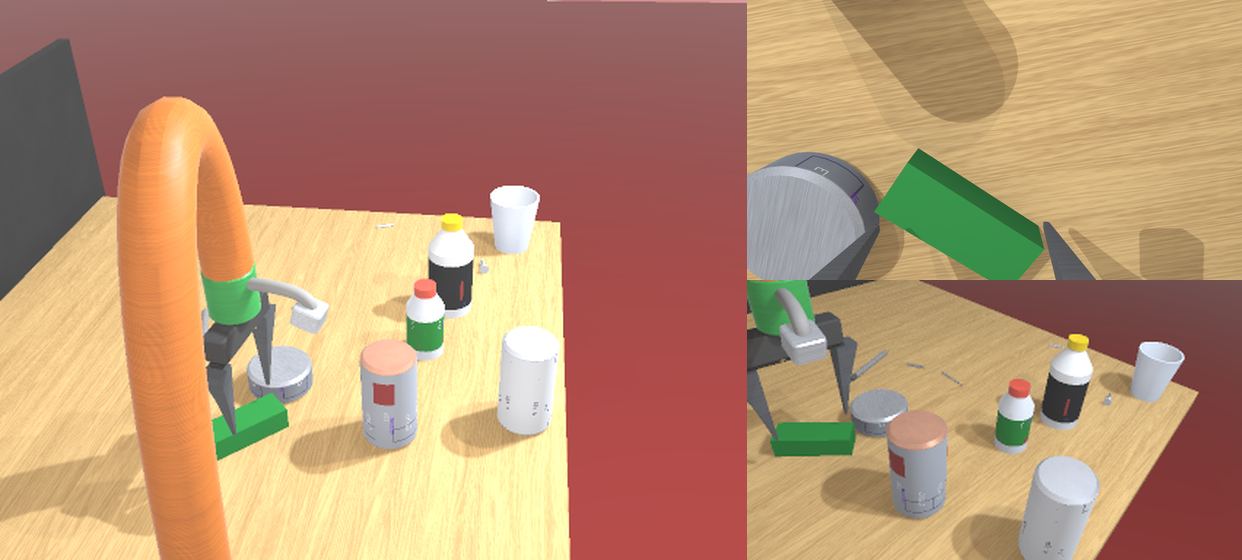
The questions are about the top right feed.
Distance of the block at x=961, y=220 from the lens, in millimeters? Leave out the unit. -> 197
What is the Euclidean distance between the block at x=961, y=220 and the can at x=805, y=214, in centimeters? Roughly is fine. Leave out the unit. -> 9
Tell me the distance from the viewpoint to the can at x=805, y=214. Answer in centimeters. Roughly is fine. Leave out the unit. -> 19
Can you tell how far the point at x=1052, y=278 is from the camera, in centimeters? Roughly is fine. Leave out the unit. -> 24
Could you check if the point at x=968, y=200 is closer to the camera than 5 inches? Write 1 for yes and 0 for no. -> 0
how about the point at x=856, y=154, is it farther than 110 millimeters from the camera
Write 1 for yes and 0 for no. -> 1
